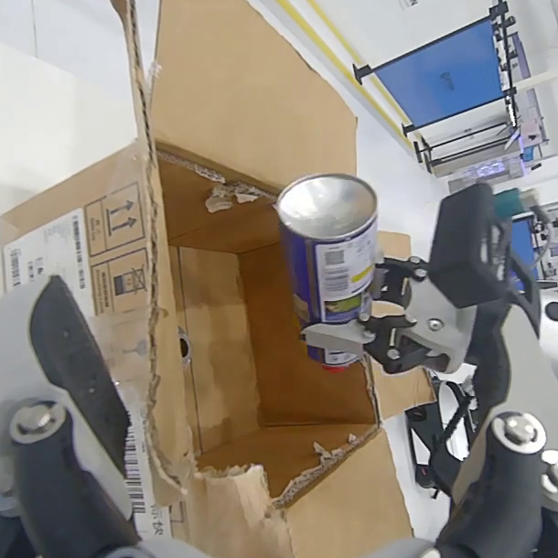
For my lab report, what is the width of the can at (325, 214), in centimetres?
About 5.9 centimetres across.
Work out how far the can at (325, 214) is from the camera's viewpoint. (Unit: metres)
Roughly 0.279 metres from the viewpoint.
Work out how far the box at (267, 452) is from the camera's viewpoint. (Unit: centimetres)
Roughly 41.9 centimetres from the viewpoint.
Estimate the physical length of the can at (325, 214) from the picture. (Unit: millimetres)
Roughly 106 millimetres.
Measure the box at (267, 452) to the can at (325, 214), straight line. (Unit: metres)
Estimated: 0.252 metres.
